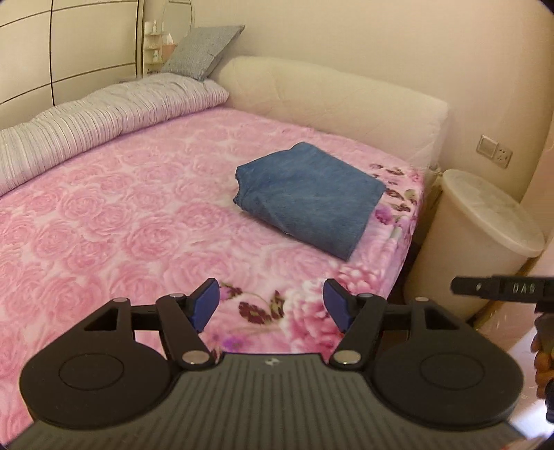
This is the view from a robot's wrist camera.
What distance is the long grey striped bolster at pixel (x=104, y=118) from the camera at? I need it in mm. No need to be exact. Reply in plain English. 679 mm or so.
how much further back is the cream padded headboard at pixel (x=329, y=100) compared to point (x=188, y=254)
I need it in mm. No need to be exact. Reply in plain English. Looks like 481 mm.
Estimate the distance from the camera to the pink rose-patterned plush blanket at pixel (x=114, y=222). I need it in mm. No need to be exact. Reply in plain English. Looks like 447 mm.
